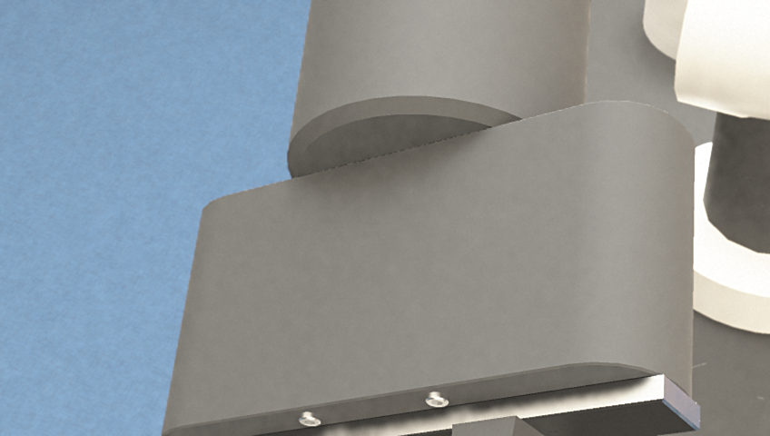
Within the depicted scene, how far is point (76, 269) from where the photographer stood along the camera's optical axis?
7.342 feet

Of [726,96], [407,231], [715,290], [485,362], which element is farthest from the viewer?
[715,290]

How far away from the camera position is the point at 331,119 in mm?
375

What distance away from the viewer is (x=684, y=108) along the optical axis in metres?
1.02

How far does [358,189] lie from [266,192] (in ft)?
0.10

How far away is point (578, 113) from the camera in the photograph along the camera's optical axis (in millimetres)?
354

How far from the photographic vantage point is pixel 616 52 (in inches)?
41.95

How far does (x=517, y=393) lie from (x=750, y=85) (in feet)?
1.60

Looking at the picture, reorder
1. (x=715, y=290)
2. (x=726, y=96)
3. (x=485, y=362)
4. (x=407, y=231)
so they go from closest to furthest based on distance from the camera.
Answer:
(x=485, y=362) → (x=407, y=231) → (x=726, y=96) → (x=715, y=290)

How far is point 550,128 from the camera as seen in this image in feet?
1.17

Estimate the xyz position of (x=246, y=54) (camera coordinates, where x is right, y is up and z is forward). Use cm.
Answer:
(-22.3, 26.2, 260.7)

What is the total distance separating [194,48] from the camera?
8.597 feet

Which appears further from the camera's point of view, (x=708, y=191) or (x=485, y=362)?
(x=708, y=191)

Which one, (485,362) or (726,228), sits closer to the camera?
(485,362)

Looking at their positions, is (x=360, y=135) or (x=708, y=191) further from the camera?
(x=708, y=191)

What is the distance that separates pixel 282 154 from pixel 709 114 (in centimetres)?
144.9

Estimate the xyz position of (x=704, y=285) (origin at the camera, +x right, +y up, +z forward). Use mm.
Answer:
(171, -36, 868)

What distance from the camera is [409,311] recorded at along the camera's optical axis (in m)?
0.36

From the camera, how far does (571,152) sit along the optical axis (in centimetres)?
35.0

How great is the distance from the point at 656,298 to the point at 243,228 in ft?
0.37

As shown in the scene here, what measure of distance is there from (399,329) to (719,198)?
54.8 cm

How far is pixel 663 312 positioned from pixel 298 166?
4.10 inches

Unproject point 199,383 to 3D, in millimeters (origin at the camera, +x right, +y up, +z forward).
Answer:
(-44, -39, 383)
